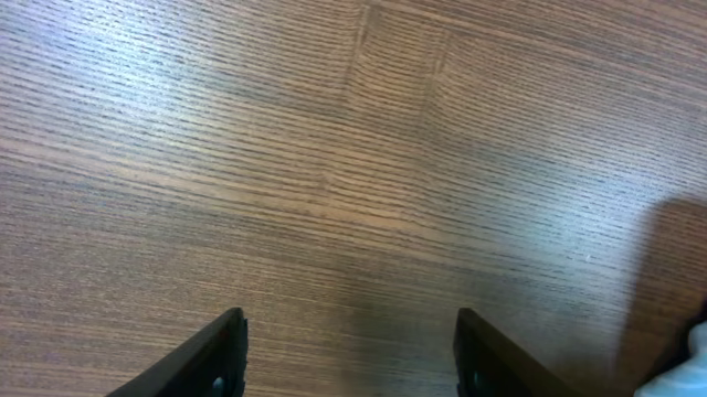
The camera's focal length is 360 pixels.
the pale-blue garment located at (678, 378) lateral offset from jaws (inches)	right 7
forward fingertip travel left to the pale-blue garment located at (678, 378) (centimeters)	6
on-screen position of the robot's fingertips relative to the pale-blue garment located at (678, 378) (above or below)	above
